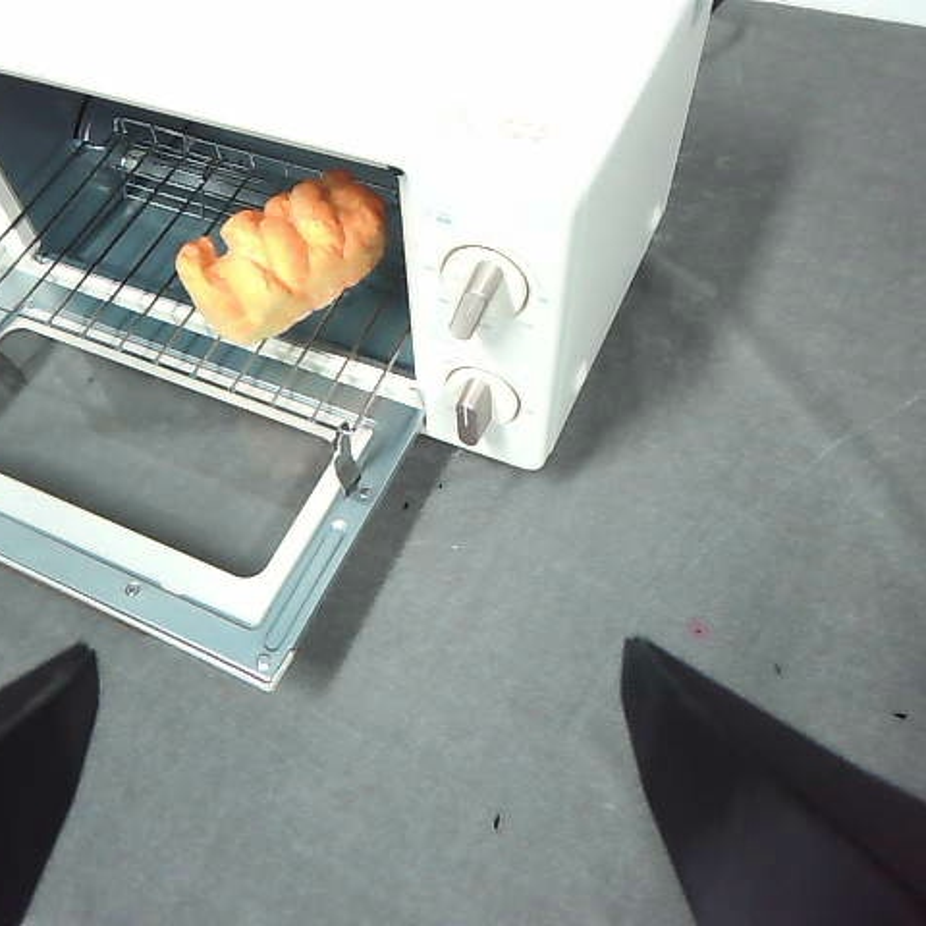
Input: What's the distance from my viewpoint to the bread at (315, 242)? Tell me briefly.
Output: 42.3 cm.
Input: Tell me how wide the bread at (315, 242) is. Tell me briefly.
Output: Roughly 5.6 cm.
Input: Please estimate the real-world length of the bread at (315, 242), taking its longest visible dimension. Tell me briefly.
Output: Best guess, 10.9 cm.
